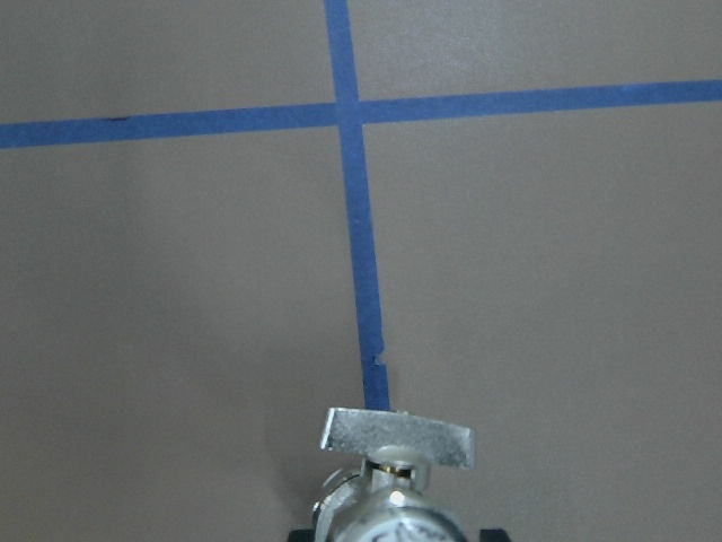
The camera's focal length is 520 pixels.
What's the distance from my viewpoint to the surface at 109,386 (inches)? About 8.0 inches from the camera.
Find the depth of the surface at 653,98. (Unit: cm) It's roughly 23.3 centimetres from the lens.
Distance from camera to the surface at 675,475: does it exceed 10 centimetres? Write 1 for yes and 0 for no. 1
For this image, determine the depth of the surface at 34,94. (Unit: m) I'd estimate 0.212 metres.
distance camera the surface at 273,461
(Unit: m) Around 0.205 metres.
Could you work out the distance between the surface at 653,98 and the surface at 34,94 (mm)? About 264 millimetres apart.
